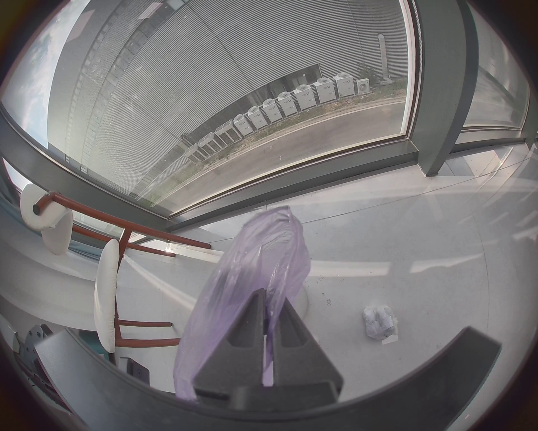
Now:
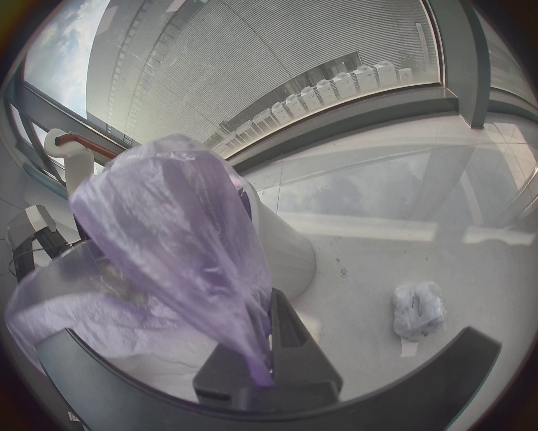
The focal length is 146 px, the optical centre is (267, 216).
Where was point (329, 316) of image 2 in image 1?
[323, 332]
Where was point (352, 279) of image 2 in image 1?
[334, 305]
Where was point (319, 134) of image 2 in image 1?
[298, 186]
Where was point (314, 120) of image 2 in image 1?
[293, 173]
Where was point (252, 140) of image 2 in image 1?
[235, 185]
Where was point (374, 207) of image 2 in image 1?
[345, 253]
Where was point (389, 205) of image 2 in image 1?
[356, 251]
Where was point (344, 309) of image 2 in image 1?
[332, 325]
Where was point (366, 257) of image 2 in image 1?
[342, 289]
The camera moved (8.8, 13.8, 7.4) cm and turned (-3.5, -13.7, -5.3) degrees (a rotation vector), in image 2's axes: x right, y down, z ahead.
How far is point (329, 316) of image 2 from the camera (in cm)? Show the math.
Same point in image 1: (323, 332)
Lens distortion: too large to triangulate
Depth by eye: about 25.2 cm
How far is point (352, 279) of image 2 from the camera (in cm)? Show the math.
Same point in image 1: (334, 305)
Lens distortion: too large to triangulate
Depth by eye: about 25.6 cm
